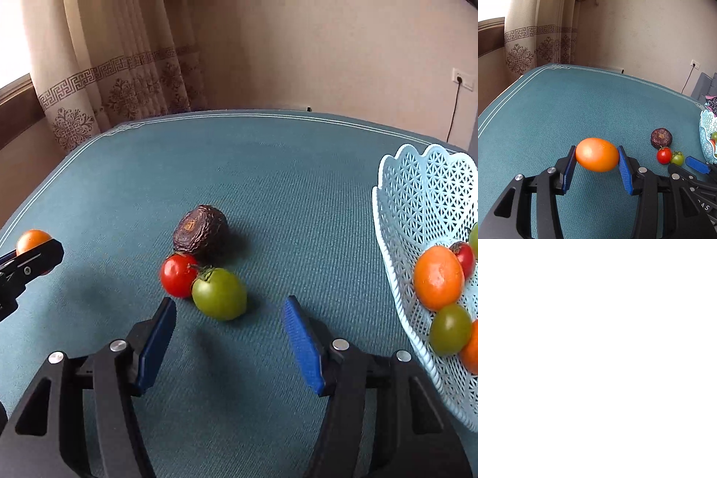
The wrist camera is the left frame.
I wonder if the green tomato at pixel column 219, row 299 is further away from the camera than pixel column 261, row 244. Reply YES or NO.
NO.
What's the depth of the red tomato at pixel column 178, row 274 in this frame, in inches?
5.0 inches.
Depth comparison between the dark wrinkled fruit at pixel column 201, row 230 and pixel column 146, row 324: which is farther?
The dark wrinkled fruit at pixel column 201, row 230.
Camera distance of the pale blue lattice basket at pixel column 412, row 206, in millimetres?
136 millimetres.
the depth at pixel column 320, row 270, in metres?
0.142 metres.
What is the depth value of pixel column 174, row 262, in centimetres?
13.0 centimetres.
